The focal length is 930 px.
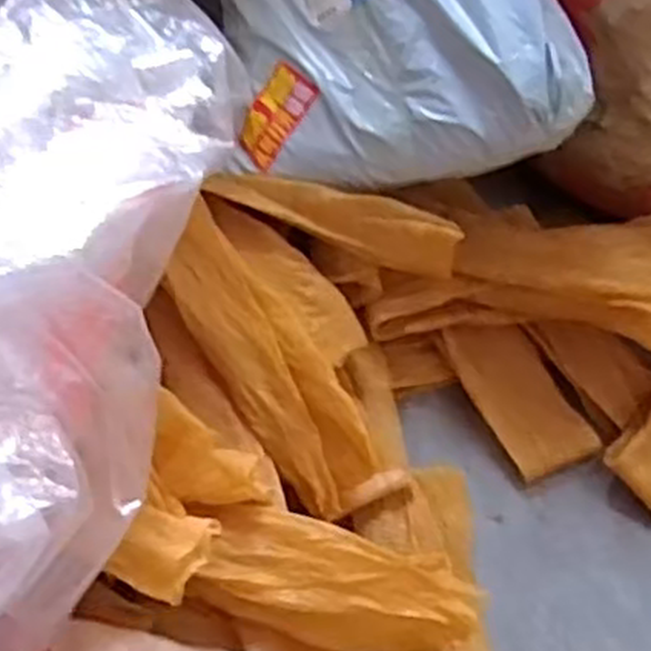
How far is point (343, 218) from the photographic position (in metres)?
0.77

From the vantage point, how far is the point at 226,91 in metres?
0.69

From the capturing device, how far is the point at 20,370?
0.55m

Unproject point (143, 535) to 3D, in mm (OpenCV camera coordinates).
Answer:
(-121, 139, 620)

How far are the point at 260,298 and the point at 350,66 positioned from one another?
20.9 centimetres

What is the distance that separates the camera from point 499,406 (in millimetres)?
778

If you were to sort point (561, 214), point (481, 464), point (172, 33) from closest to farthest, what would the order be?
point (172, 33)
point (481, 464)
point (561, 214)

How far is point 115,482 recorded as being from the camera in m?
0.59

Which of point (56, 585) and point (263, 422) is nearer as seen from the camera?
point (56, 585)

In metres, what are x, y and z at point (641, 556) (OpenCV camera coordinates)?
(0.250, 0.182, 0.772)

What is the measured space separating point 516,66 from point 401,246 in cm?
17.0

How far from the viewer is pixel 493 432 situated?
0.78 metres

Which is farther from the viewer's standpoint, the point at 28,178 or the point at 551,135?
the point at 551,135

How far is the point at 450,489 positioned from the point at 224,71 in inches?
14.63

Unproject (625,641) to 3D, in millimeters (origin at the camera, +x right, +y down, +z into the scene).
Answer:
(227, 239, 742)

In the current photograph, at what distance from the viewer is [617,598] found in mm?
757

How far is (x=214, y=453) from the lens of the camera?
0.68 metres

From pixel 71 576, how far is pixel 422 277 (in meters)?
0.37

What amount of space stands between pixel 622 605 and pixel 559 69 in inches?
16.36

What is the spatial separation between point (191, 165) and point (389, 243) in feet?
0.71

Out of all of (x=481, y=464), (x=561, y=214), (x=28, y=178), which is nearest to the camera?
(x=28, y=178)

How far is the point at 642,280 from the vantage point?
787 mm
